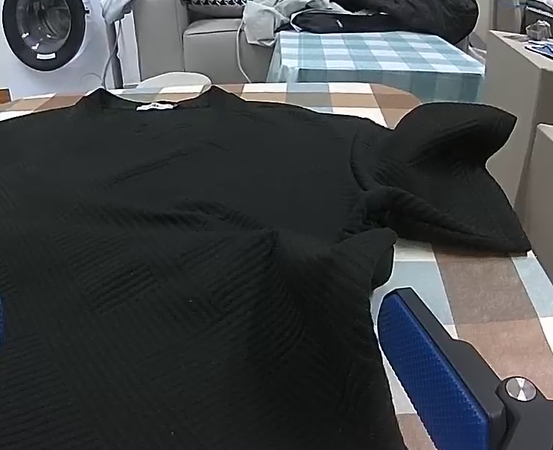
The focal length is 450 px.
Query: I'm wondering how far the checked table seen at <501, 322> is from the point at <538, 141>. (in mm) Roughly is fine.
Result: 252
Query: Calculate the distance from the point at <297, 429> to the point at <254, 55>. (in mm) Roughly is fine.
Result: 1896
